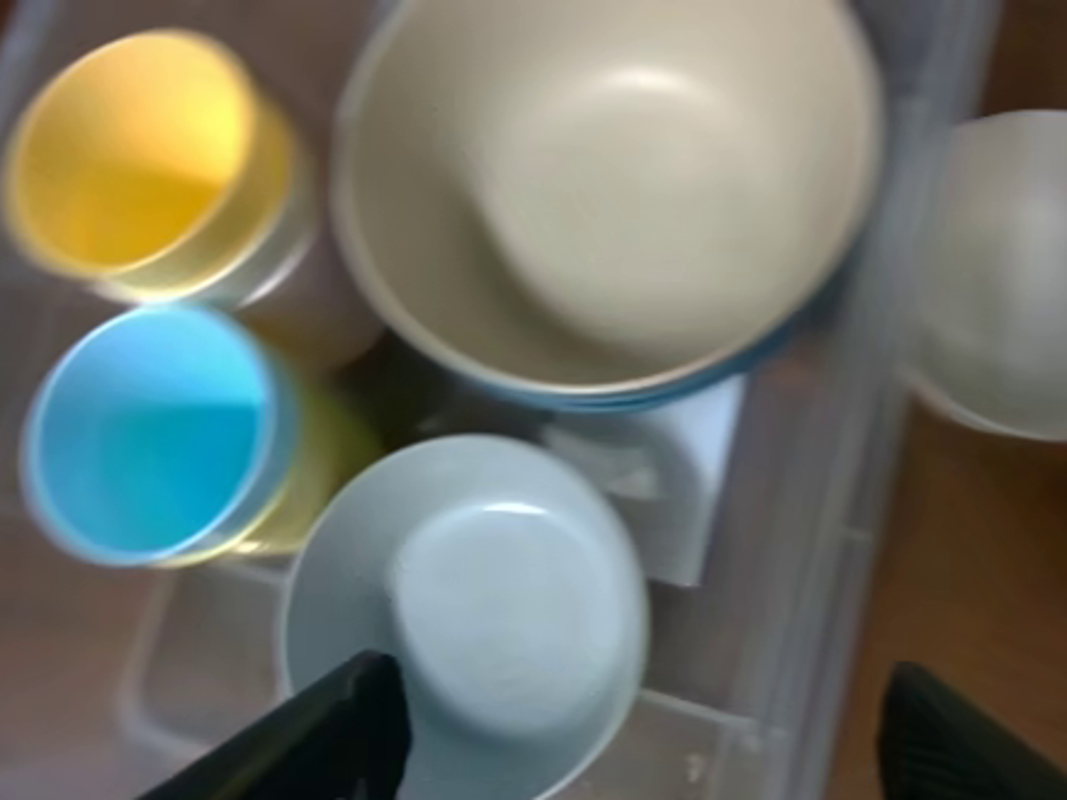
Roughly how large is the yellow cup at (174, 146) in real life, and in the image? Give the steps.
Physical size ≈ 8.1 cm
Endpoints: (35, 260), (251, 83)
Apparent size = sqrt((251 - 35)^2 + (260 - 83)^2) = 279 px
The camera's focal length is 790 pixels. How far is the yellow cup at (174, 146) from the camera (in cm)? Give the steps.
Distance from the camera = focal length * physical size / apparent size = 790 * 8.1 / 279 = 22.9 cm
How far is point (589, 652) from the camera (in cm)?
27.4
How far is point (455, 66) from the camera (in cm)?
28.3
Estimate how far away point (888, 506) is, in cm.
30.5
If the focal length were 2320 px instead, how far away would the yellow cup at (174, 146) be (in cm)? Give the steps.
Distance from the camera = focal length * physical size / apparent size = 2320 * 8.1 / 279 = 67.4 cm
